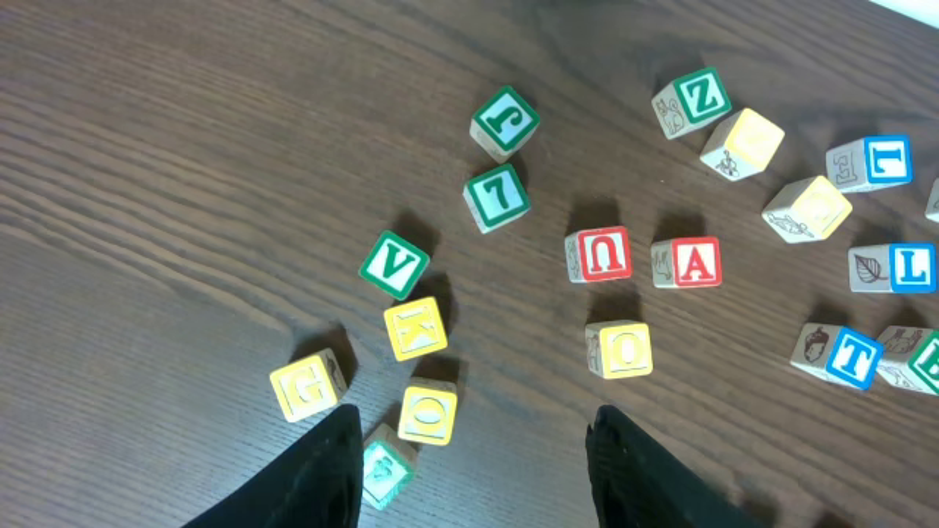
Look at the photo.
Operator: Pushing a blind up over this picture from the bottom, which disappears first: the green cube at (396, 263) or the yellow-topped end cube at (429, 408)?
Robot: the yellow-topped end cube
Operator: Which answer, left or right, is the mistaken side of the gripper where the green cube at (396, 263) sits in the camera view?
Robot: right
